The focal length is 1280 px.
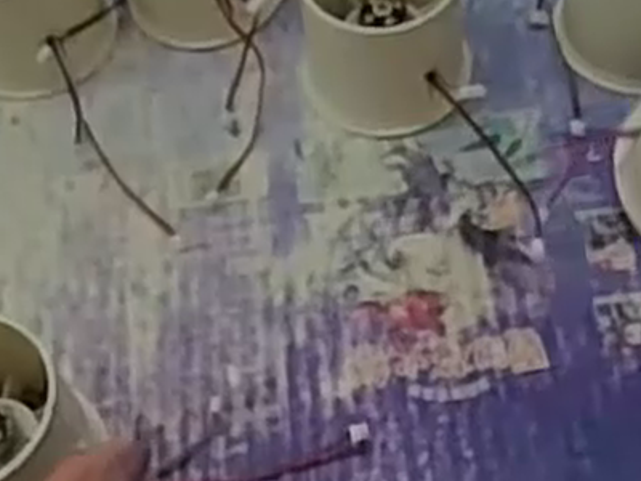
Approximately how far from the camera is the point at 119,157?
42.6 cm

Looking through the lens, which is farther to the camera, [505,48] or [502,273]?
[505,48]

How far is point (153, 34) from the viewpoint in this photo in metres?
0.448

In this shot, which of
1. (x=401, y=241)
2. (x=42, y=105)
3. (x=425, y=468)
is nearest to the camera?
(x=425, y=468)

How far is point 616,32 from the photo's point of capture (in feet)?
1.347

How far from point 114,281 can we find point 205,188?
0.137 ft

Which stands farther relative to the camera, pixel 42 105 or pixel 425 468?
pixel 42 105

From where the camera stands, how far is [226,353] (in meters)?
0.386

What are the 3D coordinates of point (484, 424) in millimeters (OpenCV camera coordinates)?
(47, 52, 365)

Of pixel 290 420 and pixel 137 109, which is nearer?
pixel 290 420

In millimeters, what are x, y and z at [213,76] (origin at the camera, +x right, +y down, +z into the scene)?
(-37, -56, 439)

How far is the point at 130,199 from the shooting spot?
1.367 feet

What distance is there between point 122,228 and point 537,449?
148mm

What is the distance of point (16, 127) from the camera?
439 millimetres

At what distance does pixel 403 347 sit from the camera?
1.245ft

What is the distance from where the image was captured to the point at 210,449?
37.1cm

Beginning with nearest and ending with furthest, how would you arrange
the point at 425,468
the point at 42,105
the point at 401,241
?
the point at 425,468 < the point at 401,241 < the point at 42,105

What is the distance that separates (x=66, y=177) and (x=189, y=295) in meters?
0.063

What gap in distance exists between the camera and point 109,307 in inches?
15.75

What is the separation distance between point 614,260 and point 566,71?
74 millimetres

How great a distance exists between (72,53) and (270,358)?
13.8 centimetres

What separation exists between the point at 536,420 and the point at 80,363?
0.446 ft

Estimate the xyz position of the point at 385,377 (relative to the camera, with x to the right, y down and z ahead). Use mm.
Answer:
(19, 40, 374)
